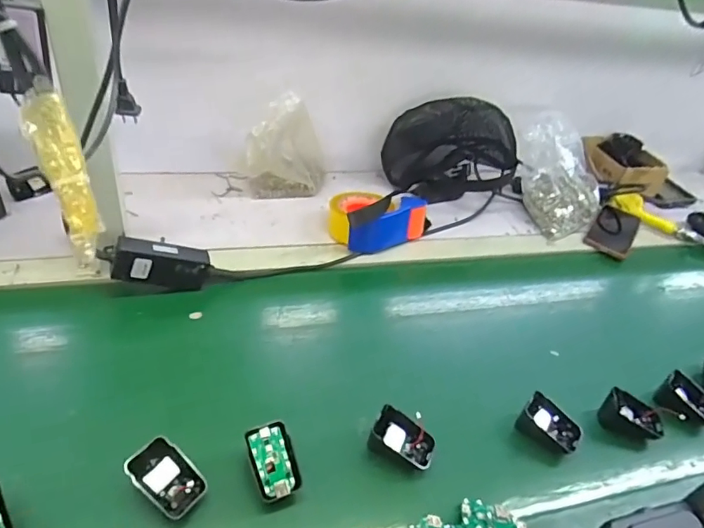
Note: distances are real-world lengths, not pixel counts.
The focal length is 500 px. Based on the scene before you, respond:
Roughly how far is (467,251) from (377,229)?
20.2cm

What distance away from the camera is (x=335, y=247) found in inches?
31.68

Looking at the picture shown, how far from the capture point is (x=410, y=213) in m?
0.80

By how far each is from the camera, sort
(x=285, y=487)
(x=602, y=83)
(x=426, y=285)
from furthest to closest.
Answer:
(x=602, y=83) > (x=426, y=285) > (x=285, y=487)

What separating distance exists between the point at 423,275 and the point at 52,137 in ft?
2.33

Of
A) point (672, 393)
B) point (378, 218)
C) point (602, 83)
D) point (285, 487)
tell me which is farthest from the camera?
point (602, 83)

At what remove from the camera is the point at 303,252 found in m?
0.78

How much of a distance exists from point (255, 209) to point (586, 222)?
609 millimetres

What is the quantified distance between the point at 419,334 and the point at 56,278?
1.798ft

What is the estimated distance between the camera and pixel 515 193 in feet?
3.30

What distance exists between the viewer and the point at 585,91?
55.62 inches

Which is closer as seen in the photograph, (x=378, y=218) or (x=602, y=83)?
(x=378, y=218)

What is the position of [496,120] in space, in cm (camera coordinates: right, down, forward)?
(26.7, -26.4, 92.0)

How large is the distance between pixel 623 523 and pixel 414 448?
0.21m

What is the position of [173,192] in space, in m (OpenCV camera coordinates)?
(-0.311, -0.124, 0.869)

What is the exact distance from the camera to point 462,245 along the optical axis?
88.2 centimetres

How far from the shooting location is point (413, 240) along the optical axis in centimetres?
83.6

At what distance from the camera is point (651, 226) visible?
1006mm

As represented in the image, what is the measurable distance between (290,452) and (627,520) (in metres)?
0.34

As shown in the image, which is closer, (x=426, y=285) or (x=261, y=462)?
(x=261, y=462)

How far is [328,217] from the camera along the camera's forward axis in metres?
0.83

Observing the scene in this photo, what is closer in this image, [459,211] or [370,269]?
[370,269]

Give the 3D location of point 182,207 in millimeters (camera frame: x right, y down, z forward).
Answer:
(-284, -95, 835)
